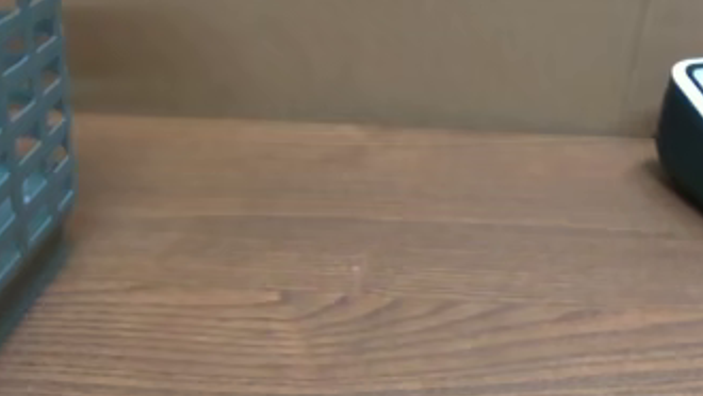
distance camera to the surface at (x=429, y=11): 23.1 inches
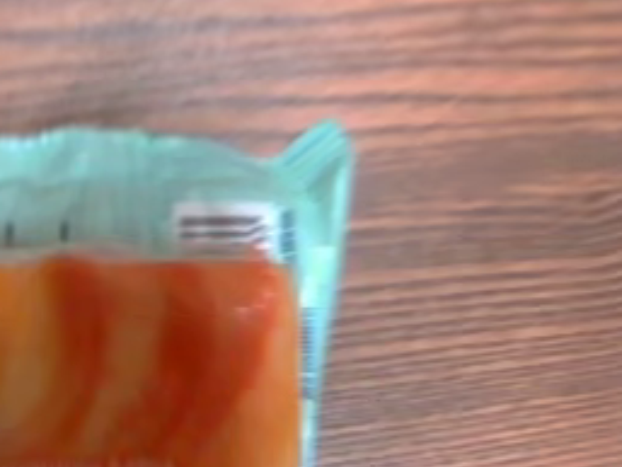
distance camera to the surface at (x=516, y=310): 9.5 inches
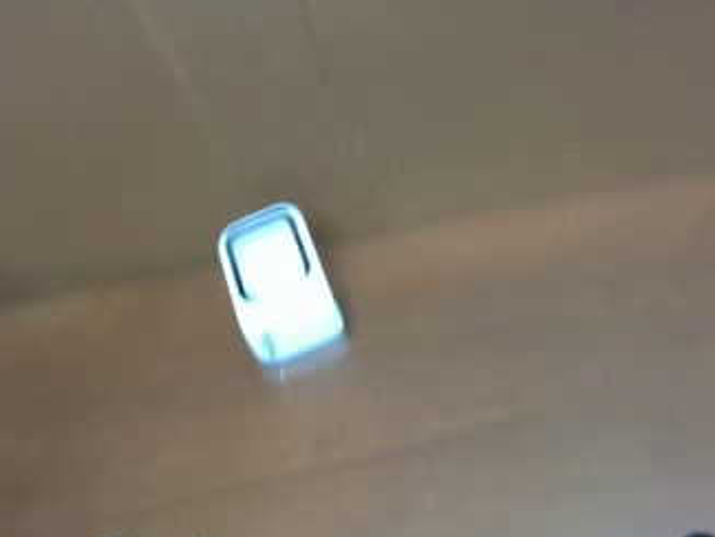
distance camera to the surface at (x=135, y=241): 32.5 inches
